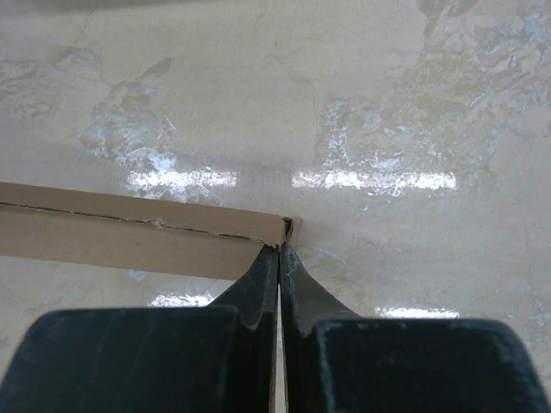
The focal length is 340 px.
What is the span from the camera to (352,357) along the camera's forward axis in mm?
31

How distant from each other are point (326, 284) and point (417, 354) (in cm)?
25.6

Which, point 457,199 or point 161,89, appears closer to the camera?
point 457,199

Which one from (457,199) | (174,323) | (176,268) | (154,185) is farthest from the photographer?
(154,185)

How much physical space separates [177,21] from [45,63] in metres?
0.14

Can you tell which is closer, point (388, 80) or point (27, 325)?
point (388, 80)

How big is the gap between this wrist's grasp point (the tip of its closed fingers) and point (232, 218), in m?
0.03

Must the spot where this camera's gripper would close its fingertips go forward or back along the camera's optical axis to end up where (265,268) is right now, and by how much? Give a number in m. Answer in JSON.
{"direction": "back", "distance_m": 0.038}

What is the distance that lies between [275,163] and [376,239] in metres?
0.11

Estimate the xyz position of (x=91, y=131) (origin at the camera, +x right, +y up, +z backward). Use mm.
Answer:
(-181, 76, -318)

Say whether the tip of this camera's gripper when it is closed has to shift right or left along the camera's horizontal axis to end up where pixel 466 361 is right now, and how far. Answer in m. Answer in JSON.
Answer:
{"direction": "right", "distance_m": 0.018}

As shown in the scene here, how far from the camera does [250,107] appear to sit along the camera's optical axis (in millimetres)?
296

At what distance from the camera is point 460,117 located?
10.66 inches

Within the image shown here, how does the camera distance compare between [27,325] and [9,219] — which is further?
[27,325]

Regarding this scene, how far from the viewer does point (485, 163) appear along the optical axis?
267 mm

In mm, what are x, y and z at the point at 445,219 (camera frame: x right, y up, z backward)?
(130, -7, -270)

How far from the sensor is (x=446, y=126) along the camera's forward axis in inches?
10.71

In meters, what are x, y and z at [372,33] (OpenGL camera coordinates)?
(0.076, 0.151, -0.283)

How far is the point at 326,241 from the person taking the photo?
0.927 ft

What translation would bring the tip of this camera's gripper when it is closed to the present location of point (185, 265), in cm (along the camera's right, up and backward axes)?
(-4.4, -0.8, -1.1)

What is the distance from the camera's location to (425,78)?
0.28 metres

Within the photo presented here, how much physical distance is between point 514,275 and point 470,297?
0.121ft

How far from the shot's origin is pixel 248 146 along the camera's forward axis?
11.62 inches

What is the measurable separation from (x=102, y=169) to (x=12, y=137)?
105mm

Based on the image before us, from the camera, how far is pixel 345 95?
285 millimetres

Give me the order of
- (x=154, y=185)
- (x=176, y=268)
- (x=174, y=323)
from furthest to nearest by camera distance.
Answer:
(x=154, y=185)
(x=176, y=268)
(x=174, y=323)

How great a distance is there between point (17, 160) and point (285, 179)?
0.873 feet
